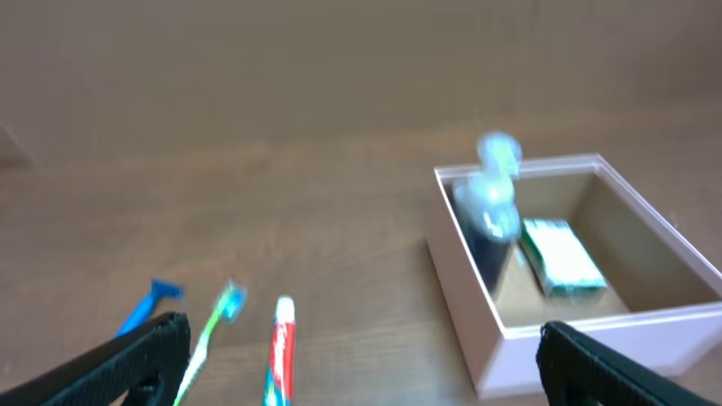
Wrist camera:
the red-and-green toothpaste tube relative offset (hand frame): 0.073 m to the left, 0.202 m down and 0.148 m forward
